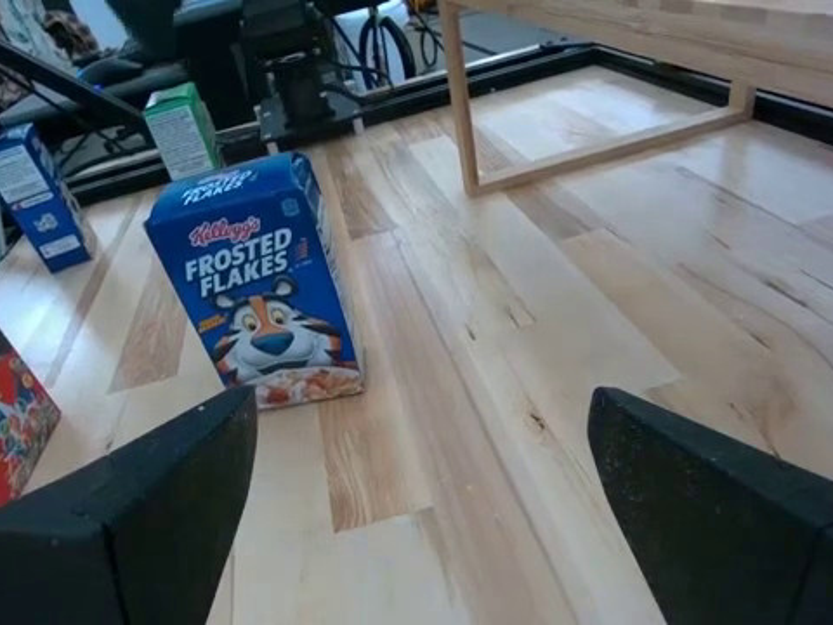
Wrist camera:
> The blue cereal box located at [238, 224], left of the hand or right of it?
left
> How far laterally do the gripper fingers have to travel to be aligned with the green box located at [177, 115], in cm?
17.8 left
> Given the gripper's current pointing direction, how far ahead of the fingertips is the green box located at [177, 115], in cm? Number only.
40.9
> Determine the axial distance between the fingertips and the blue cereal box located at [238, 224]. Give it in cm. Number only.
15.3
